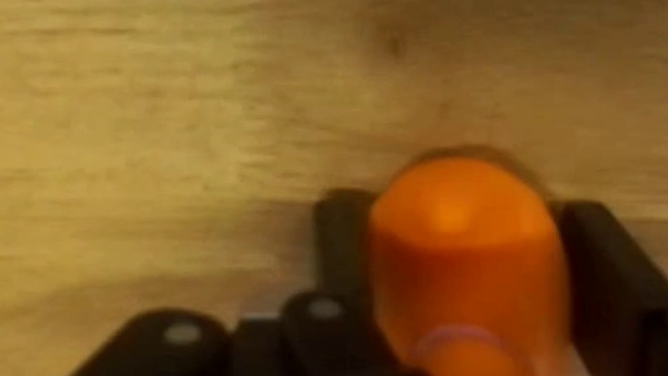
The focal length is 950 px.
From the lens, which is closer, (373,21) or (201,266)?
(373,21)

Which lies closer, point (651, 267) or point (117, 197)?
point (651, 267)

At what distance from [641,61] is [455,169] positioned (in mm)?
34

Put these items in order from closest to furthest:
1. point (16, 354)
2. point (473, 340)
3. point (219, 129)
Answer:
point (473, 340), point (219, 129), point (16, 354)

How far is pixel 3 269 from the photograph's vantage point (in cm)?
18.1

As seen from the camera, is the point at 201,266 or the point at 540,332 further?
the point at 201,266

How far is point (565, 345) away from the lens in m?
0.160

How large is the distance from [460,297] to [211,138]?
5.2 centimetres

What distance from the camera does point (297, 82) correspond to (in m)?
0.161

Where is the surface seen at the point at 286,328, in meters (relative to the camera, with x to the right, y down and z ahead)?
(-0.006, 0.018, 0.123)

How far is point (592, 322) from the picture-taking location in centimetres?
15.5

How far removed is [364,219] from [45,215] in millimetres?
62

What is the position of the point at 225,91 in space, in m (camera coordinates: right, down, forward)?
(-0.019, -0.017, 0.163)

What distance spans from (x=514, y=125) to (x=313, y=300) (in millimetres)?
53

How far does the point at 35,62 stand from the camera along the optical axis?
164mm

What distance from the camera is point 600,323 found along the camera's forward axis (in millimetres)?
152

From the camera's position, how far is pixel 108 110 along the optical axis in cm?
16.6

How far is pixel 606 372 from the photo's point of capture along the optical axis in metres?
0.150

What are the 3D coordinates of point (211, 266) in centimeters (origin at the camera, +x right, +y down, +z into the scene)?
(-2.3, 1.5, 17.7)

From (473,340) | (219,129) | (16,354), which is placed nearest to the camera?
(473,340)

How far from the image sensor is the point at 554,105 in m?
0.159

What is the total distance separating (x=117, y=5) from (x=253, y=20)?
23mm

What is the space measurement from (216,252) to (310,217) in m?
0.019
